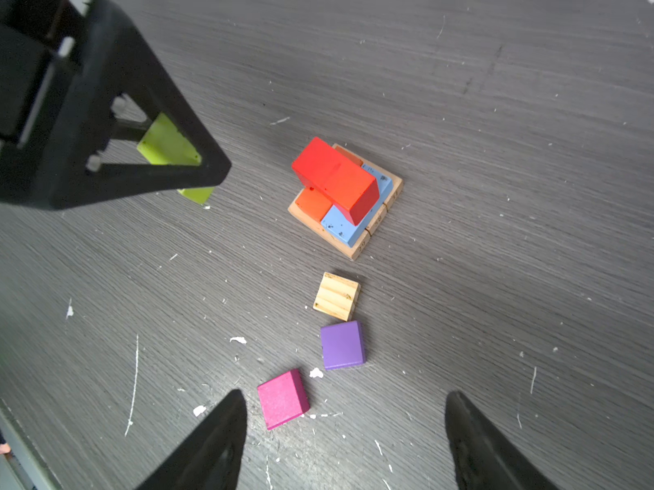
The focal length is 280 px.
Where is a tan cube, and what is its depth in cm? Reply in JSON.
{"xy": [337, 297], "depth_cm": 21.7}
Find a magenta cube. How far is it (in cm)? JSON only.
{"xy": [282, 393], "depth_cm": 20.5}
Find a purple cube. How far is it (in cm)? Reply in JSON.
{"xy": [342, 337], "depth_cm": 20.7}
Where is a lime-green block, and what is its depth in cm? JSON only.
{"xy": [165, 147], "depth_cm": 15.3}
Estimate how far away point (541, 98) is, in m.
0.24
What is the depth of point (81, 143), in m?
0.09
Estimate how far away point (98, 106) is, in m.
0.09
